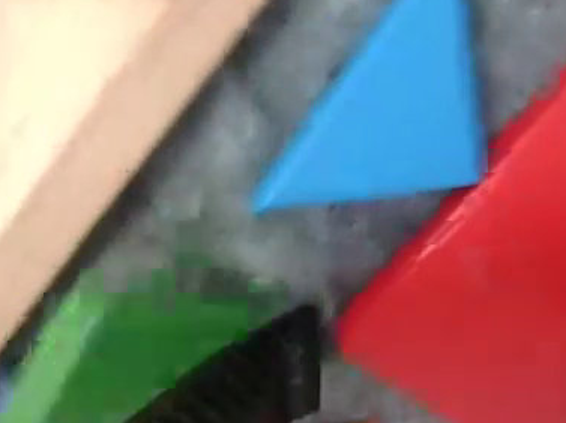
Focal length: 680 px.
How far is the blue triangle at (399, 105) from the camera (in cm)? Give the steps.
Physical size ~ 2.5 cm
Opposite edges: (346, 66), (485, 167)
Size in the image = sqrt((485 - 346)**2 + (167 - 66)**2) = 172 px
Distance = focal length * physical size / size in the image = 680 * 2.5 / 172 = 9.9 cm
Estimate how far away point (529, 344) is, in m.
0.113
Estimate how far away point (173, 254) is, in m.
0.112
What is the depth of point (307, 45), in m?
0.098
